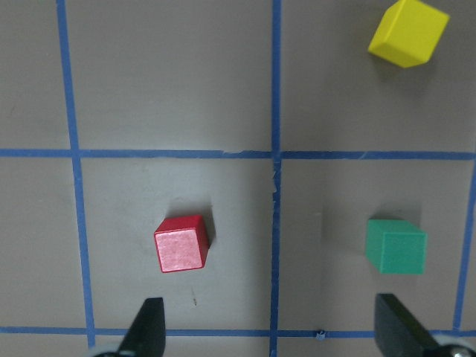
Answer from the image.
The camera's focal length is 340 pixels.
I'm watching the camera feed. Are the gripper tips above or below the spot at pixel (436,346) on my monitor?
The gripper tips appear above the spot at pixel (436,346) in the photo.
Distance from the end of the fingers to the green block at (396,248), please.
From the end effector fingertips to the green block at (396,248) it is 262 mm.
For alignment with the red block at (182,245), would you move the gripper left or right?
With the gripper as reference, the red block at (182,245) sits to the left.
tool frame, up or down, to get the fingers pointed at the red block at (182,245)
In the gripper's frame, the vertical direction toward the red block at (182,245) is down.
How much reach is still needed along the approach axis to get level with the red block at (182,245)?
To be level with the red block at (182,245), the gripper must still advance 194 mm.
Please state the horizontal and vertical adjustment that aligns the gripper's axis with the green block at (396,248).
In the gripper frame, pointing the fingers straight at the green block at (396,248) calls for a shift of 156 mm to the right and 39 mm down.
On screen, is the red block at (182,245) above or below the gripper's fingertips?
The red block at (182,245) appears above the gripper's fingertips in the picture.
